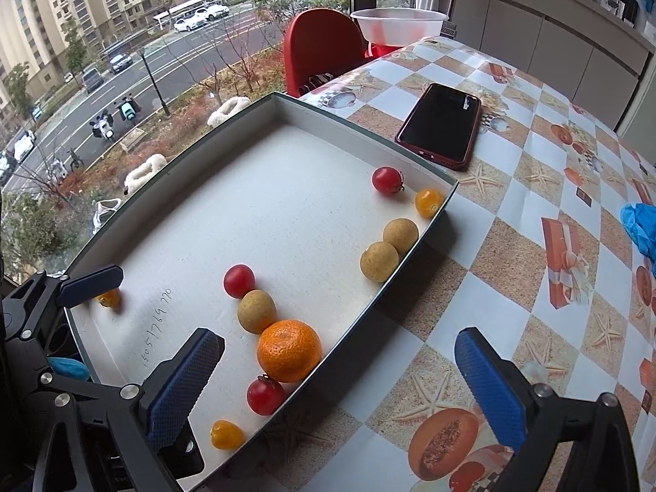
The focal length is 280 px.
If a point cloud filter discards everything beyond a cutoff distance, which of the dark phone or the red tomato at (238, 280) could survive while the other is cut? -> The red tomato
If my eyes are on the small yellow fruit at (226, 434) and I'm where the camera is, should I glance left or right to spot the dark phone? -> Right
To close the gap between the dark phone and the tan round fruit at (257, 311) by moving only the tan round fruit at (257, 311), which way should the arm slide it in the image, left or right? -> Right
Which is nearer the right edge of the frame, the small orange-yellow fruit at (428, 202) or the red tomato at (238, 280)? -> The small orange-yellow fruit
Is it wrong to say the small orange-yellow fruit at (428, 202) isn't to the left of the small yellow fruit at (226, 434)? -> No
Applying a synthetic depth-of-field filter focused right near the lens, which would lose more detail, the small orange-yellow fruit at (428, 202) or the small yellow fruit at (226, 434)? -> The small orange-yellow fruit
